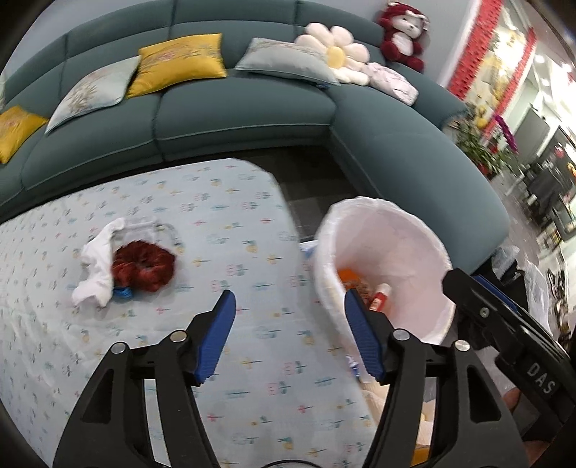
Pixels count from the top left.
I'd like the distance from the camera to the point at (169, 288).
The camera is 237 mm from the point at (169, 288).
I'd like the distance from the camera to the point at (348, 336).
The camera is 218 mm from the point at (348, 336).
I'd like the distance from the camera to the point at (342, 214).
The camera is 309 mm from the point at (342, 214).
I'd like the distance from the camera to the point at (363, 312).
The camera is 93 mm from the point at (363, 312).
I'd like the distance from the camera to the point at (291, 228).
The camera is 321 mm from the point at (291, 228).
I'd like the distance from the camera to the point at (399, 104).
The camera is 935 mm from the point at (399, 104).
